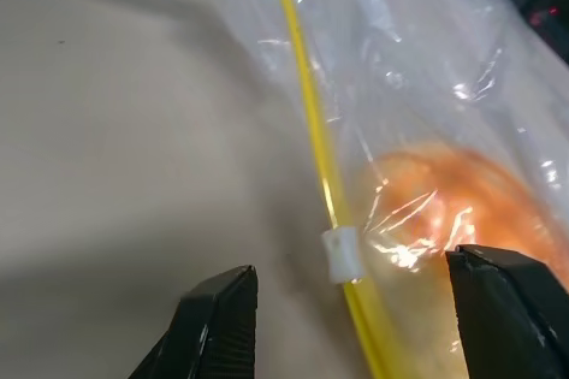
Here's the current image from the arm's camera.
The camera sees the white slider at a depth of 4.7 inches.
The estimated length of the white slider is 0.5 inches.
